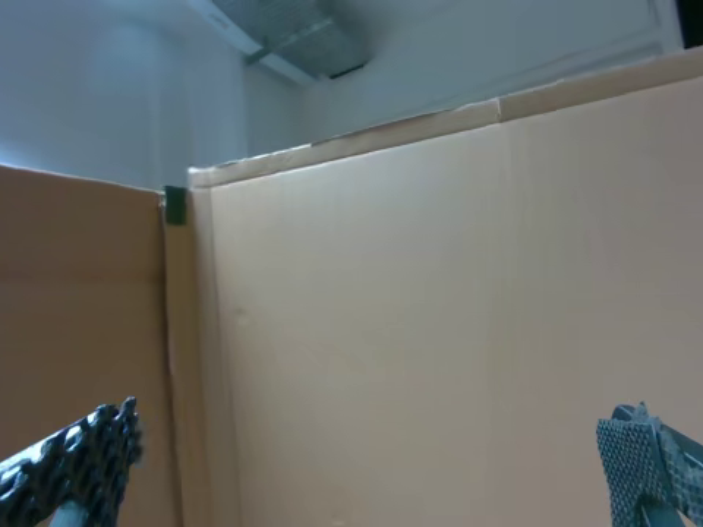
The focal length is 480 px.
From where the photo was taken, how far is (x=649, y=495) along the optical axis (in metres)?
0.079

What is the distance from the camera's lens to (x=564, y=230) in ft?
1.829

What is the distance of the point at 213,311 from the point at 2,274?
0.296 m

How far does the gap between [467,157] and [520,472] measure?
40.0 cm

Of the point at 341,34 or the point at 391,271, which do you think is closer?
the point at 391,271

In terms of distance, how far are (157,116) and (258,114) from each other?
488 millimetres

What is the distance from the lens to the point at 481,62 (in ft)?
7.401

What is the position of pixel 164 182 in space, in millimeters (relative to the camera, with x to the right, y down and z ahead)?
(-908, -395, 2348)

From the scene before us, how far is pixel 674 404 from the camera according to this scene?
19.64 inches

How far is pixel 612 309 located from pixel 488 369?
6.40 inches

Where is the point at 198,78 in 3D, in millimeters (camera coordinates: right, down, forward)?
(-787, -954, 2473)

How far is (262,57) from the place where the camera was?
7.930 ft

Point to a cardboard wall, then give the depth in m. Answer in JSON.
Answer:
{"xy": [488, 293], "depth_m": 0.596}

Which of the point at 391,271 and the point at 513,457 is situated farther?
the point at 391,271

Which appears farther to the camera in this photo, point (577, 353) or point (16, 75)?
point (16, 75)

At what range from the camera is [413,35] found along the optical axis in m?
2.421

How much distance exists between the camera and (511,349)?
580 millimetres

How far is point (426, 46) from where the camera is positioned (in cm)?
238.6
